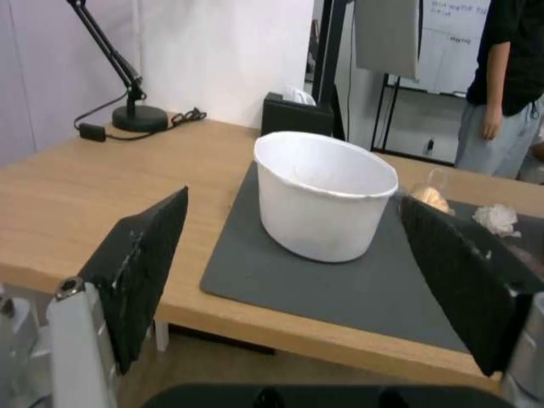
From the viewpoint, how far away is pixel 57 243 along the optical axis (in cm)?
36.7

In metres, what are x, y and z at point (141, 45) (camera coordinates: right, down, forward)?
(-0.419, -0.381, 0.878)

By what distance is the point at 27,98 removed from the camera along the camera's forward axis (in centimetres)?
94.3

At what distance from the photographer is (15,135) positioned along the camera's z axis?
0.97m

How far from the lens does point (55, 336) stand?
0.206ft

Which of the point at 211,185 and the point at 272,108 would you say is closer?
the point at 211,185

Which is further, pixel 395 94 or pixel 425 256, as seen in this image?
pixel 395 94

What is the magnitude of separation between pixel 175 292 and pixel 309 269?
6.97 inches

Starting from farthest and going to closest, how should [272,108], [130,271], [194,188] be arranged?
[272,108] → [194,188] → [130,271]

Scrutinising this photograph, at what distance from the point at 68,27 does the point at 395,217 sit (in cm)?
103.6

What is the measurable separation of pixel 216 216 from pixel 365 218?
0.788 feet

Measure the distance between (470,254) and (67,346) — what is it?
11.1 centimetres

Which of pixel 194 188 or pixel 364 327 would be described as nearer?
pixel 364 327

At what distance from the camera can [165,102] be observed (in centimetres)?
92.3

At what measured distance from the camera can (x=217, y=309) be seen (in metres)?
0.32

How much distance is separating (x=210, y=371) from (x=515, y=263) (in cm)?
122.4

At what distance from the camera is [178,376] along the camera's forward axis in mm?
1107

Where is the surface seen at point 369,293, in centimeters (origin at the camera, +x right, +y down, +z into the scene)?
(12.7, 8.9, 36.1)

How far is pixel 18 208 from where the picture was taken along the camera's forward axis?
413mm

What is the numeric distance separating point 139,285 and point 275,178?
290mm

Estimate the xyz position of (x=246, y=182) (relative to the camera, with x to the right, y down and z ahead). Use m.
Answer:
(-0.053, -0.033, 0.577)

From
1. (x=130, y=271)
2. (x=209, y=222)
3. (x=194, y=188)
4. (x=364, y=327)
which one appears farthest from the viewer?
(x=194, y=188)

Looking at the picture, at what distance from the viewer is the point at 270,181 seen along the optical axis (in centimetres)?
38.4
